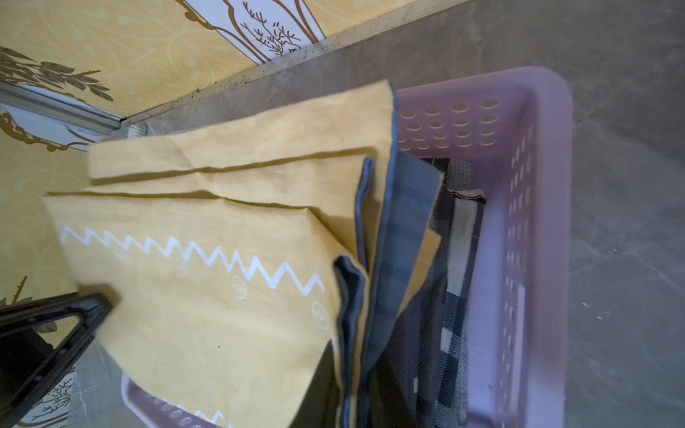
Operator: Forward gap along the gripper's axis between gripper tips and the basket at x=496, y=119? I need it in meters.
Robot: 0.086 m
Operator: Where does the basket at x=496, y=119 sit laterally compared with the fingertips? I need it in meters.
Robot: Right by 0.085 m
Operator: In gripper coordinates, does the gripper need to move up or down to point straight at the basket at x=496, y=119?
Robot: Up
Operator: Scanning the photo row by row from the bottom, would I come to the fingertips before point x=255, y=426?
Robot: No
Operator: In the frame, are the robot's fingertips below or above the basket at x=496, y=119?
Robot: Below
